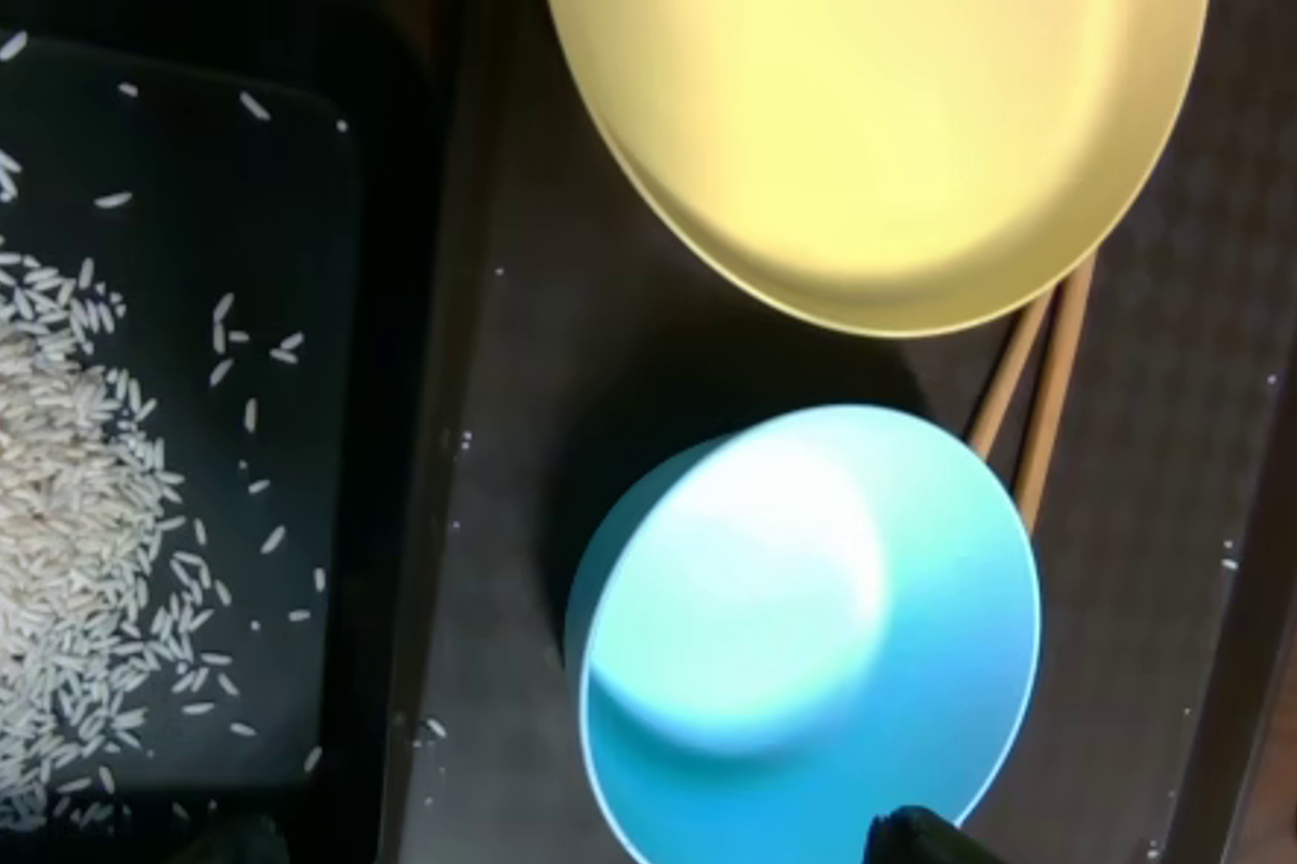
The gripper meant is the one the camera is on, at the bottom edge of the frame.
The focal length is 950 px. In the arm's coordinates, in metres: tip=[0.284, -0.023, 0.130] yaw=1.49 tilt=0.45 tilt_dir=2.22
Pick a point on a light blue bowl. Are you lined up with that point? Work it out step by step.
Light blue bowl: pixel (806, 654)
Going straight down, the gripper lands at: (382, 596)
Error right in the image ≈ 0.120 m
Error up in the image ≈ -0.028 m
Image right, in the arm's axes = (cos(yaw), sin(yaw)) = (cos(1.49), sin(1.49)) = (0.081, 0.997)
Image up, in the arm's axes = (-sin(yaw), cos(yaw)) = (-0.997, 0.081)
Move = error right × image right + error up × image up = 0.120 × (0.081, 0.997) + (-0.028) × (-0.997, 0.081) = (0.038, 0.117) m
Goal = tip + move = (0.284, -0.023) + (0.038, 0.117) = (0.322, 0.094) m
Distance to move = √(0.038² + 0.117²) = 0.123 m
Lined up (within 0.02 m)? 0.123 ≥ 0.02, so no
